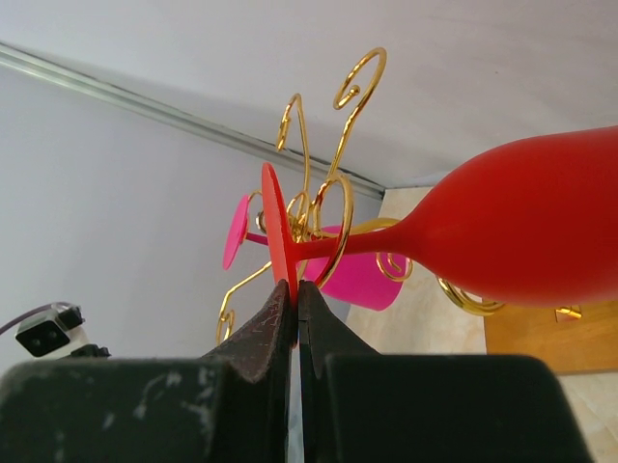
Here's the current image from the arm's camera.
Tell me how much more distant point (x=266, y=56) is than point (x=433, y=69). I need it in metres. No need to be exact. Answer: approximately 0.07 m
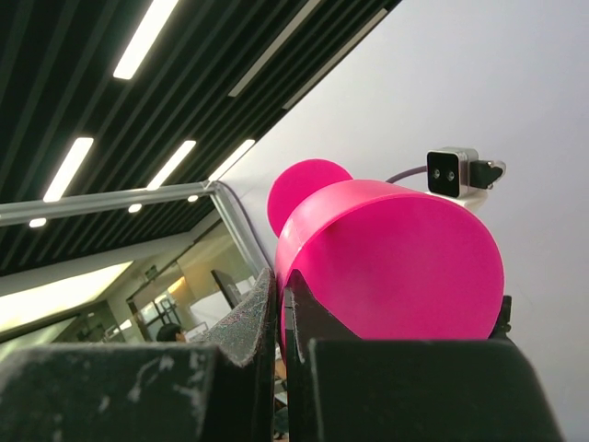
Tell me how much more distant point (x=222, y=238) is than point (x=520, y=301). I need it in metres. No need to be exact. Answer: approximately 3.81 m
